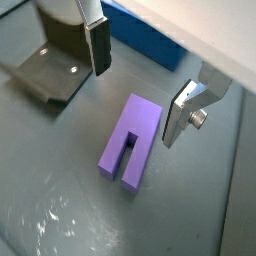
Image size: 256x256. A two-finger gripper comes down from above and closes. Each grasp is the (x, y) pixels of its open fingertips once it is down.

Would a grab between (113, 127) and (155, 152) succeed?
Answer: Yes

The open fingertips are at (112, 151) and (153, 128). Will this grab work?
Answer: No

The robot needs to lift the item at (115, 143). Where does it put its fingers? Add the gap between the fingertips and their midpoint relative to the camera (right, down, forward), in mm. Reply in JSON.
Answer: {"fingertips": [[110, 129], [157, 155]], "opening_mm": 74, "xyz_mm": [11, 15, 222]}

